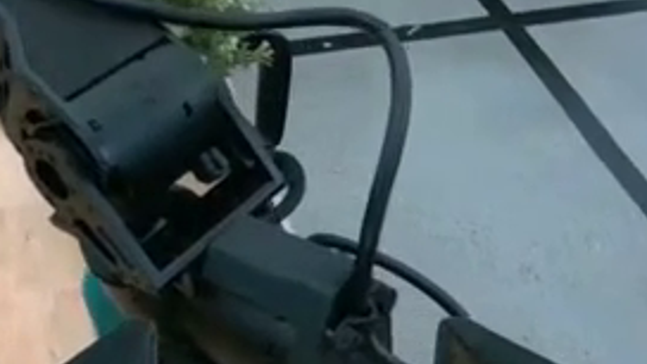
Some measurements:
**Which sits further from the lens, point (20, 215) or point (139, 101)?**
The more distant is point (20, 215).

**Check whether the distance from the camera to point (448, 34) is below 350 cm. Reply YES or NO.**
YES.

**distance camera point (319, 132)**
It's roughly 194.1 cm from the lens.

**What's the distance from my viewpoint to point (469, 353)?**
I'd estimate 9.5 cm.

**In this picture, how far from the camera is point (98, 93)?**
That's 27.1 cm.

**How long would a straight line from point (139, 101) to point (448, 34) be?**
Approximately 209.7 cm.

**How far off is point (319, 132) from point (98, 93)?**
Estimated: 167.4 cm.

